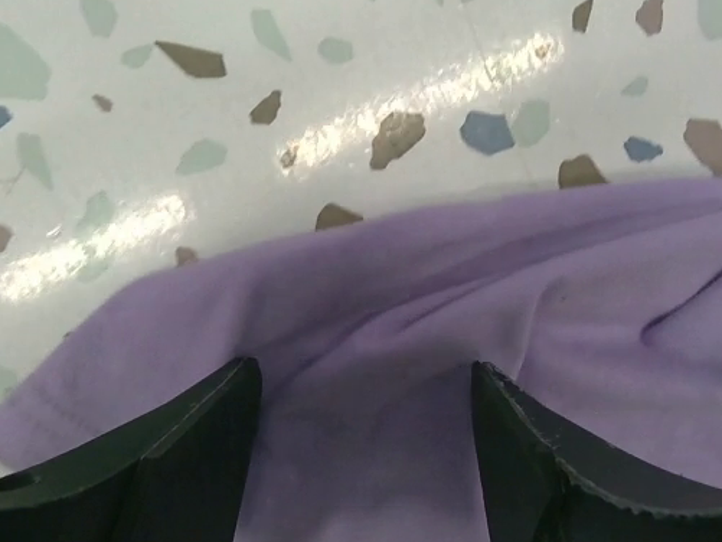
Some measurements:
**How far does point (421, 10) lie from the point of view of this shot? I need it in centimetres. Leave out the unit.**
15.2

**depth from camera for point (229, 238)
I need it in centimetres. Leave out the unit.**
15.6

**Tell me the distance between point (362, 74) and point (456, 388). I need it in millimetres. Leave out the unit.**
90

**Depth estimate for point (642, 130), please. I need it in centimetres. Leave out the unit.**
15.8

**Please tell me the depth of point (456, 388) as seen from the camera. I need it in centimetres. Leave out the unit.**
15.7

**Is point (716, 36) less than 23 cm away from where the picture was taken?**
yes

